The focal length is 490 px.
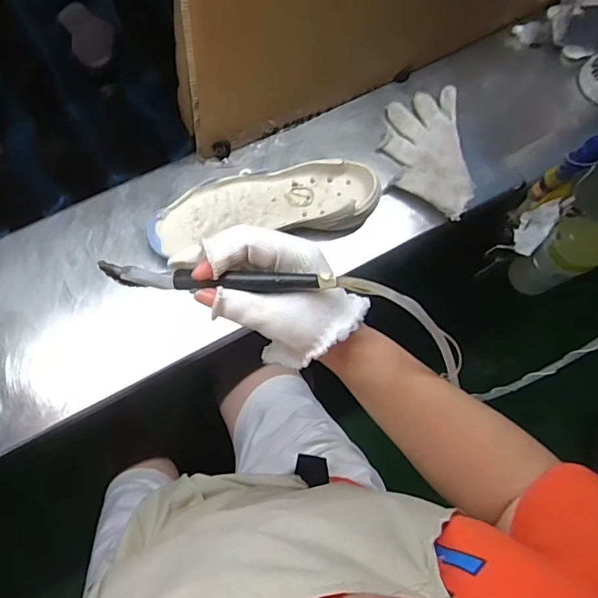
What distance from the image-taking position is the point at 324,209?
618 mm

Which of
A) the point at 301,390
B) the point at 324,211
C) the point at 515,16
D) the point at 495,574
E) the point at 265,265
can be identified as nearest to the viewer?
the point at 495,574

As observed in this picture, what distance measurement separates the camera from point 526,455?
1.267 ft

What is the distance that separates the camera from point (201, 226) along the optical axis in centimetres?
59.3

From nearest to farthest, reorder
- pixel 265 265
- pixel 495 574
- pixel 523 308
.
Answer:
pixel 495 574, pixel 265 265, pixel 523 308

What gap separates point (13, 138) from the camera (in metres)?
0.669

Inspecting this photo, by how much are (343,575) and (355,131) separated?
58.2 cm

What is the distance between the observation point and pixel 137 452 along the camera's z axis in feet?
3.275

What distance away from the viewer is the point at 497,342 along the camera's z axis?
1389 millimetres

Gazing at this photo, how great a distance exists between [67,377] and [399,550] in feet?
1.403

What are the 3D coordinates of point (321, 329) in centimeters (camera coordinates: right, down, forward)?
(1.3, 2.1, 32.8)

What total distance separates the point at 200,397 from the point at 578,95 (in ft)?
2.810

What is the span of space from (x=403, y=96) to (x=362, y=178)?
0.165 meters

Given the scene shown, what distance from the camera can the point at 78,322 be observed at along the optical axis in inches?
21.55

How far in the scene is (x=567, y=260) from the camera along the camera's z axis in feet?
2.451

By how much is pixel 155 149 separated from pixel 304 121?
0.220 metres

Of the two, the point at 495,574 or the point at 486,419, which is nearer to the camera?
the point at 495,574

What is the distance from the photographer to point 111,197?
60.6cm

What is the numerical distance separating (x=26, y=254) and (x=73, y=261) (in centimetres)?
5.9

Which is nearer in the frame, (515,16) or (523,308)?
(515,16)

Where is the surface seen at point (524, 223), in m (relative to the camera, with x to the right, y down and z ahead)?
(0.328, -0.111, 0.774)

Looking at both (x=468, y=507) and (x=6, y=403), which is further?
(x=6, y=403)

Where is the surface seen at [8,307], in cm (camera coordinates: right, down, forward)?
(-34.5, 1.0, 53.7)
